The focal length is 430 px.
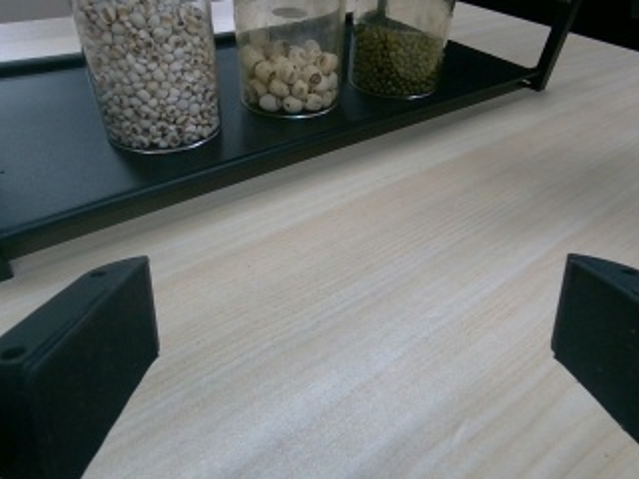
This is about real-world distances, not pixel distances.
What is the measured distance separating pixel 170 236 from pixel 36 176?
8.1cm

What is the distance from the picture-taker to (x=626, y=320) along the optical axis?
76 mm

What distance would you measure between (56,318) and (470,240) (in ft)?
0.564

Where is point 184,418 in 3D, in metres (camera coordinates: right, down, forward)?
(-0.039, 0.051, 0.124)

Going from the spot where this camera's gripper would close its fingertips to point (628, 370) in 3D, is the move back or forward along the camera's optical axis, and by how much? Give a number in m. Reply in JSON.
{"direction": "back", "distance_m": 0.037}

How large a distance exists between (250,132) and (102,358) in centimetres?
19.7

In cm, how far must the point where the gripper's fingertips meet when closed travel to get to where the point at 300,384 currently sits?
4.8

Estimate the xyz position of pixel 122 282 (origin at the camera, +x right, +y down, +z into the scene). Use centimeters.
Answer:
(-3.5, 0.8, 7.7)

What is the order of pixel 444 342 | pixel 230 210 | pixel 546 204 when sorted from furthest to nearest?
pixel 546 204
pixel 230 210
pixel 444 342

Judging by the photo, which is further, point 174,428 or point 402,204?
point 402,204

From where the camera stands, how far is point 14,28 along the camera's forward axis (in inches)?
15.54

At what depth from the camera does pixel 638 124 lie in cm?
31.9

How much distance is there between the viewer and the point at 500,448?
0.125 m

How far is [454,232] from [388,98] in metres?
0.131

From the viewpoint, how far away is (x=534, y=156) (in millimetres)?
267

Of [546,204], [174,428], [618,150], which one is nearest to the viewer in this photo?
[174,428]

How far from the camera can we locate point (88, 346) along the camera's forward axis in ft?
0.218

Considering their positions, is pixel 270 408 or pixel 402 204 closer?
pixel 270 408

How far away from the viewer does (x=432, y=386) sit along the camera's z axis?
139 mm

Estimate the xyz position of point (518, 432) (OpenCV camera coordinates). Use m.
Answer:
(0.060, 0.058, 0.129)

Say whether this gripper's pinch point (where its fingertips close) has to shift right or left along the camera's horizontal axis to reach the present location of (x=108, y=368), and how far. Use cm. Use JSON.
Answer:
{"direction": "left", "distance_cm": 4.5}

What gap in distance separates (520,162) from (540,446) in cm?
18.0

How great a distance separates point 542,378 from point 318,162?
0.150m

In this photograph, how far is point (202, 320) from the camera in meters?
0.150

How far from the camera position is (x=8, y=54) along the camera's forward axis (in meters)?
0.343

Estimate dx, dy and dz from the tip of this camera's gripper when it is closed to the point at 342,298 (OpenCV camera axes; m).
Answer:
(-0.001, 0.016, 0.051)

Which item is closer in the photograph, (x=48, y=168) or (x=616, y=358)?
(x=616, y=358)
